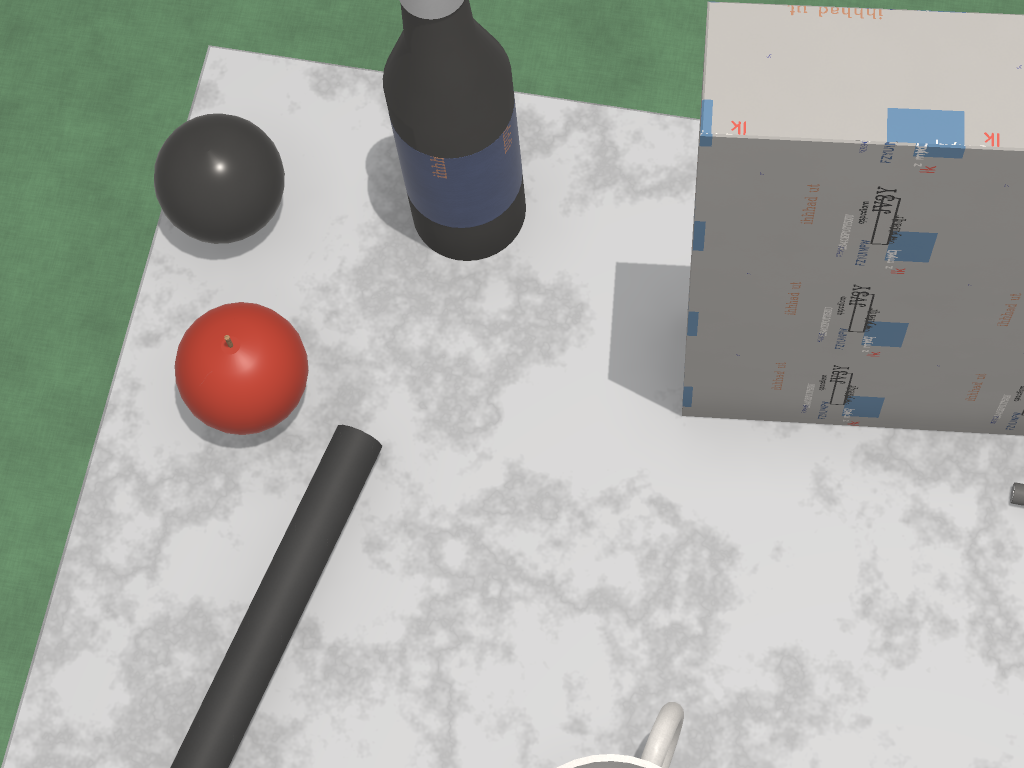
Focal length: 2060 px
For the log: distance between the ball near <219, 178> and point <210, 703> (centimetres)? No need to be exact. 26 cm
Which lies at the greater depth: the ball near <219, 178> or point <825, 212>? The ball near <219, 178>
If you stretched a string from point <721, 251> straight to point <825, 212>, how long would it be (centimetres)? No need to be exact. 6 cm
